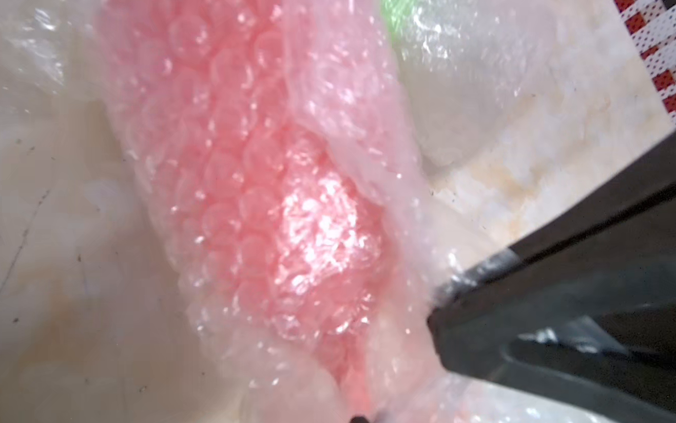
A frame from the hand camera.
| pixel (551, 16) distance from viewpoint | 13in. |
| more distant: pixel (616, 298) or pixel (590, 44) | Pixel (590, 44). |
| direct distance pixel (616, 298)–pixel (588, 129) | 13in. |
